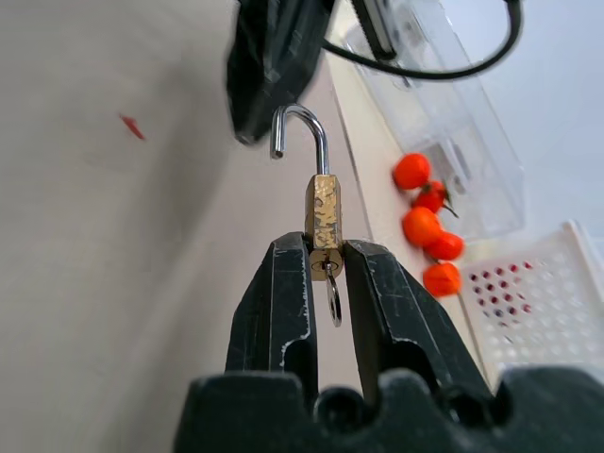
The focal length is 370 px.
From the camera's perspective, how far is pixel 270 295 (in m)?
0.069

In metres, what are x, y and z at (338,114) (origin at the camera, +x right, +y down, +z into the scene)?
(0.039, -0.111, 0.374)

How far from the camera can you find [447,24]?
0.527m

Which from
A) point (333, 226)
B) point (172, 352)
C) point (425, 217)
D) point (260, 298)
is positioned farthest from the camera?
point (425, 217)

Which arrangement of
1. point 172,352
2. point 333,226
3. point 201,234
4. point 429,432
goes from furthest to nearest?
point 201,234
point 172,352
point 333,226
point 429,432

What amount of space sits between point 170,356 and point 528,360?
14.94 inches

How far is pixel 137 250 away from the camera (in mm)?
167

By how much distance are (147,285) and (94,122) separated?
8.1 cm

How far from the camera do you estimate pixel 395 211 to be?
394mm

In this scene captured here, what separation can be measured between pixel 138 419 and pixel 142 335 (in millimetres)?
32

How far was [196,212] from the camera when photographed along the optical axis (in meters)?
0.199

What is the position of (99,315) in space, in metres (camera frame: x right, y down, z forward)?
(-0.079, 0.036, 0.146)

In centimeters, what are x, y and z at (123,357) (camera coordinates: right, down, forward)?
(-7.1, 5.3, 14.7)

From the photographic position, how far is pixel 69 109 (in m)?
0.166

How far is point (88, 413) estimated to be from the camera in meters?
0.132

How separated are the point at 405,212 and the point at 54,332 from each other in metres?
0.350

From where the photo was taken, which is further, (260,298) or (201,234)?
(201,234)

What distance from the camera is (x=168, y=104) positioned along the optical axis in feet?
0.690

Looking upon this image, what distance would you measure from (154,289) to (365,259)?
0.390ft

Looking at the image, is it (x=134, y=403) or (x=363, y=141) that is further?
(x=363, y=141)

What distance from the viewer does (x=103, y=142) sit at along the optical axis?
0.566 feet

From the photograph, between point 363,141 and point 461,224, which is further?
point 461,224
